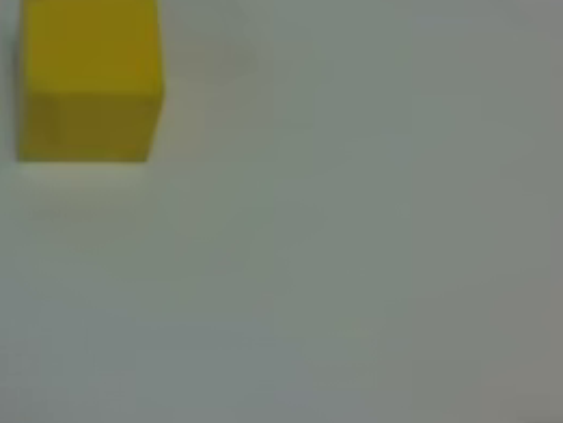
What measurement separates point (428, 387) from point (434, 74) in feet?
0.361

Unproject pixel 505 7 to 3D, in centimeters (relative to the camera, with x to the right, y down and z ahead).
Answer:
(7.5, -6.9, 45.1)

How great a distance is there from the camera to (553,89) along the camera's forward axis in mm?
437

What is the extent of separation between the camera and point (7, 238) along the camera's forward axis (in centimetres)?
37.0

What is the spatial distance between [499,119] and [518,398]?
0.095 metres

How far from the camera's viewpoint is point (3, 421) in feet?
1.124

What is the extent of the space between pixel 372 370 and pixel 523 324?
49 millimetres

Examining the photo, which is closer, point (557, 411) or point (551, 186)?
point (557, 411)

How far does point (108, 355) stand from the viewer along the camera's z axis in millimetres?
358

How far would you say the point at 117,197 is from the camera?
38.4 centimetres

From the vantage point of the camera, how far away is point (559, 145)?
42.6 cm

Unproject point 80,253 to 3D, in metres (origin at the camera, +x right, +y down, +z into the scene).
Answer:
(-0.057, 0.012, 0.373)

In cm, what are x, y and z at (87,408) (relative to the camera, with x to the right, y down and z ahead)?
(-5.2, 5.3, 34.9)

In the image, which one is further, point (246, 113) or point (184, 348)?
point (246, 113)

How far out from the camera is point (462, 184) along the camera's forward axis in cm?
41.1

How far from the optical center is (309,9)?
0.434m

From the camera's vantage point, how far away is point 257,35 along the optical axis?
0.425m

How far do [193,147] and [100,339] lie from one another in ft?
0.233

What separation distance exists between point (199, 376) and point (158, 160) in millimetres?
70

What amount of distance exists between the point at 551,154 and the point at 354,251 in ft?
0.252

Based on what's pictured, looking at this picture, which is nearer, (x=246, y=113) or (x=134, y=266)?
(x=134, y=266)
